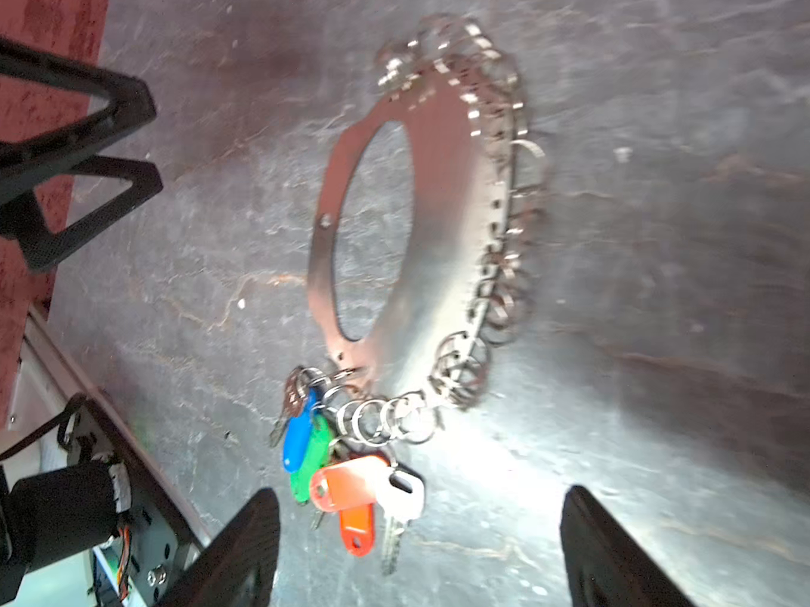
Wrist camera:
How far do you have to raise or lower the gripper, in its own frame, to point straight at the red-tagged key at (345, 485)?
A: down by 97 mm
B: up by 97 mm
A
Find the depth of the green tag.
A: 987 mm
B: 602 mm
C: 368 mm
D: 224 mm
D
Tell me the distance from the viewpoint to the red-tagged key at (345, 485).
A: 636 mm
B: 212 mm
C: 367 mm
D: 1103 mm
B
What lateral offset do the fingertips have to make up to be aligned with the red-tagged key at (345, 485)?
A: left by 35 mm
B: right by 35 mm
A
